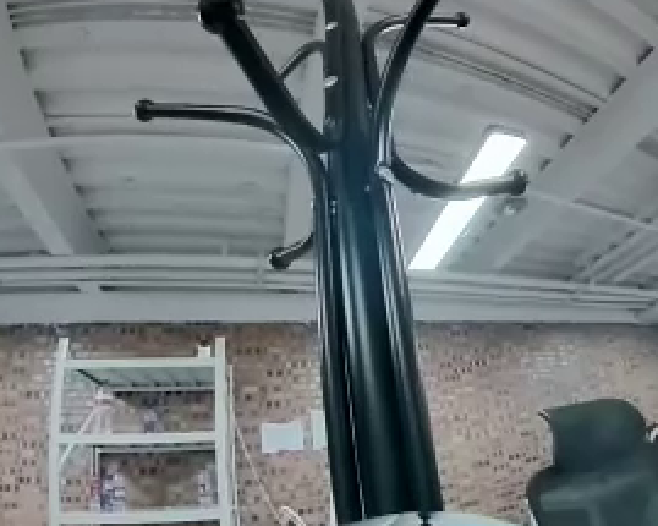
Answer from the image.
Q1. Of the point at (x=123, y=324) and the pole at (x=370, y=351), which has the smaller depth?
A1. the pole at (x=370, y=351)

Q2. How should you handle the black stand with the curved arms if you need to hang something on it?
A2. Place the item gently over one of the curved arms, without pulling hard enough to tip the stand.

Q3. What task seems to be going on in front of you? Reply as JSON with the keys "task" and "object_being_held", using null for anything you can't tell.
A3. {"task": null, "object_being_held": null}

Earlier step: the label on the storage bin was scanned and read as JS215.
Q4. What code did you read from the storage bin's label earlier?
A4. It was JS215.

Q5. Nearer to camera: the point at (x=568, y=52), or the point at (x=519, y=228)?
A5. the point at (x=568, y=52)

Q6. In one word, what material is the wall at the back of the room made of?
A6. Brick

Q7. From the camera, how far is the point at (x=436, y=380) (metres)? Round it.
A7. ~3.0 metres

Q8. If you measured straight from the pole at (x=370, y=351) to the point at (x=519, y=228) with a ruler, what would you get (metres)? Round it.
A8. ~3.1 metres

